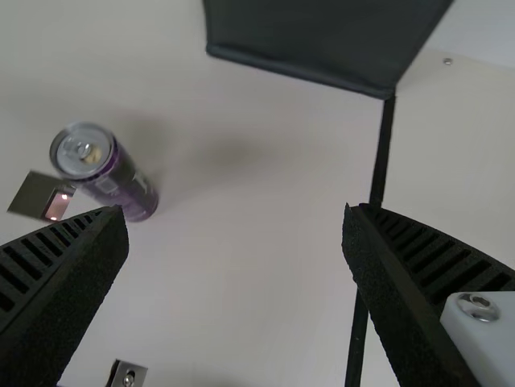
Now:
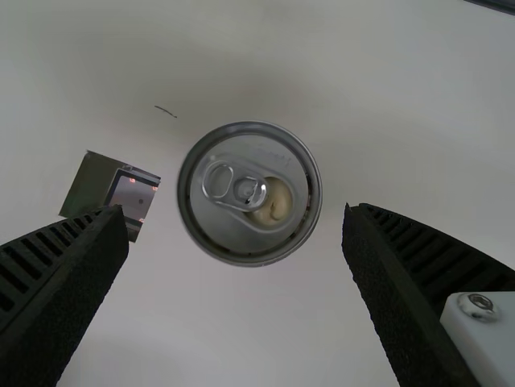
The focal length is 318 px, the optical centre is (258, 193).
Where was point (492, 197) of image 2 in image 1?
[293, 184]
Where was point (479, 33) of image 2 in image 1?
[283, 90]
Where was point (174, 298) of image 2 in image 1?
hidden
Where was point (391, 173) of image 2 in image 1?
[227, 173]
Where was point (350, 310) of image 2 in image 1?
[198, 259]
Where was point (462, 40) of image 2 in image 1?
[272, 94]
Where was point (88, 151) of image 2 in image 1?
[31, 171]
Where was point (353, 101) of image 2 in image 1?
[203, 131]
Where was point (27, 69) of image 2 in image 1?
out of view
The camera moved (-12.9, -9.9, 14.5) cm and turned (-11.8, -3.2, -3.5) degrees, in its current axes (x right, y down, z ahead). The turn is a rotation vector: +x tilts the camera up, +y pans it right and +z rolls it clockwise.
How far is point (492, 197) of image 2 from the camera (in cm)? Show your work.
Same point in image 1: (293, 184)
Lens distortion: small
With the camera's turn undone = (293, 184) rotated by (11.8, 3.2, 3.5) degrees = (315, 120)
Parallax in x = 315 - 492 = -177 px
Pixels from centre = 315 - 258 = 57 px
Depth = (focal length * move right - pixels from centre * move ahead) / parallax = (318 * (-12.9) - 57 * 14.5) / (-177) = (-4102.2 - 826.5) / (-177) = -4928.7 / (-177) = 27.8 cm
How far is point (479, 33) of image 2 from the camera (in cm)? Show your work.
Same point in image 1: (283, 90)
Lens distortion: small
With the camera's turn undone = (283, 90) rotated by (11.8, 3.2, 3.5) degrees = (313, 13)
Parallax in x = 313 - 479 = -166 px
Pixels from centre = 313 - 258 = 55 px
Depth = (focal length * move right - pixels from centre * move ahead) / parallax = (318 * (-12.9) - 55 * 14.5) / (-166) = (-4102.2 - 797.5) / (-166) = -4899.7 / (-166) = 29.5 cm
